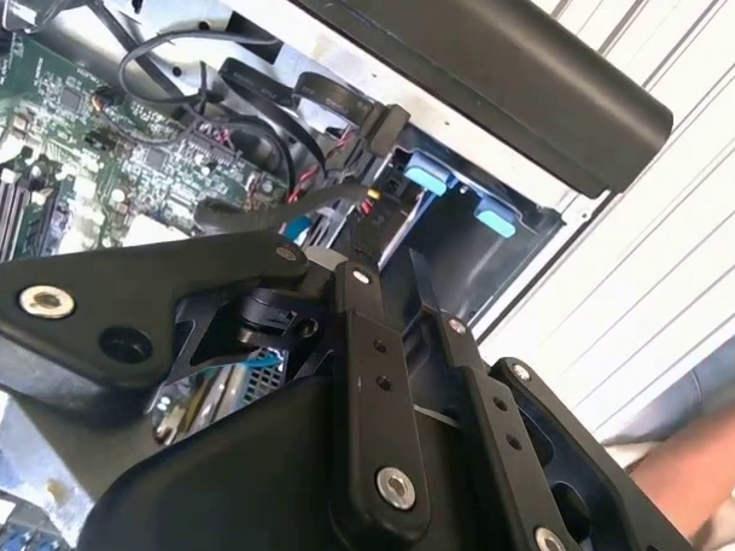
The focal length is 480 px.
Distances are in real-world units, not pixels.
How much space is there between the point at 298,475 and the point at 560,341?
389 millimetres

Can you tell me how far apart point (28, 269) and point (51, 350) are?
16 millimetres

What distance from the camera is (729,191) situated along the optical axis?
1.127ft

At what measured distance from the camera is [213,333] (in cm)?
10.0

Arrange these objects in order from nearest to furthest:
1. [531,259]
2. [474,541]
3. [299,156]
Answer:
[474,541] → [531,259] → [299,156]

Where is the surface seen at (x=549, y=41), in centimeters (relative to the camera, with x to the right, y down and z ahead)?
(5.7, -7.3, 14.9)

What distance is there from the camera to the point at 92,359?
0.063m

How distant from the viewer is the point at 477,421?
0.283 ft

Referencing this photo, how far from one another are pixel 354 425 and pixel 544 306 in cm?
35.8

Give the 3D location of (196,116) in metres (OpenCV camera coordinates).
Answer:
(-0.106, -0.099, 0.295)

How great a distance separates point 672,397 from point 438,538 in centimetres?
59.2

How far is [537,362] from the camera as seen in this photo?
0.422 meters

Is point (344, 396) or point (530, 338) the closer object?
point (344, 396)

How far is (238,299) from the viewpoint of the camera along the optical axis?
10.0 centimetres

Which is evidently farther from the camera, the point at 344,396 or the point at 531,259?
the point at 531,259

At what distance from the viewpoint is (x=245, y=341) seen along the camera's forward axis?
0.340ft

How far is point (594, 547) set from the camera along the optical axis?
0.276 feet
